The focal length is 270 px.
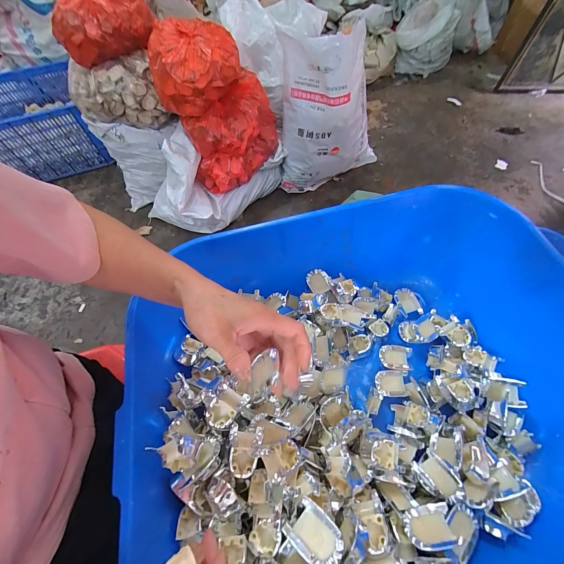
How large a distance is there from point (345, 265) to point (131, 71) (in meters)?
1.04

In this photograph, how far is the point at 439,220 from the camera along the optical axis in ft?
1.52

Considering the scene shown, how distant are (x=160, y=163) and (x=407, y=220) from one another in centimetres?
104.1

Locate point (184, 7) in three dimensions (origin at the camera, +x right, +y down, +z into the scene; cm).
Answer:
(-37.4, -105.2, 102.5)

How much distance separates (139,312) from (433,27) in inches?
91.84

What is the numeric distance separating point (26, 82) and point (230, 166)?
1290mm

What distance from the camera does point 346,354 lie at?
0.47 m

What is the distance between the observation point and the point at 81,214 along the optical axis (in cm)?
26.1

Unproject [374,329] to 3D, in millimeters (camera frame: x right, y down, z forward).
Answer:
(167, 86, 484)

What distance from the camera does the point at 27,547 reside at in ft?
0.72

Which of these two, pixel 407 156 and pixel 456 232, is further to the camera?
pixel 407 156

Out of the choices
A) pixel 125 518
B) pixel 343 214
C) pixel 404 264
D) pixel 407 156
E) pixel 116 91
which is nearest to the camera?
pixel 125 518

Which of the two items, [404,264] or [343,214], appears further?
[404,264]

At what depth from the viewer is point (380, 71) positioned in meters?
1.73

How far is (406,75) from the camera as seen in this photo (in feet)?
5.88

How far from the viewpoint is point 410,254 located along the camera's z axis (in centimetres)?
50.9

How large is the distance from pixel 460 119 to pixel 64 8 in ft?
6.08

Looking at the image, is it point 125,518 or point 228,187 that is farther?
point 228,187

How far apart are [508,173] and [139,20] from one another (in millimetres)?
1671

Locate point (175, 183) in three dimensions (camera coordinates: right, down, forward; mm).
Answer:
(-408, -377, 1026)

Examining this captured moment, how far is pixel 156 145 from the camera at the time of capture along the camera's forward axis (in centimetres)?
107.7

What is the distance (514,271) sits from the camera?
0.44 meters

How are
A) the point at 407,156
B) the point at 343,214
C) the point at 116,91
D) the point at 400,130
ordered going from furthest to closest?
1. the point at 400,130
2. the point at 407,156
3. the point at 116,91
4. the point at 343,214
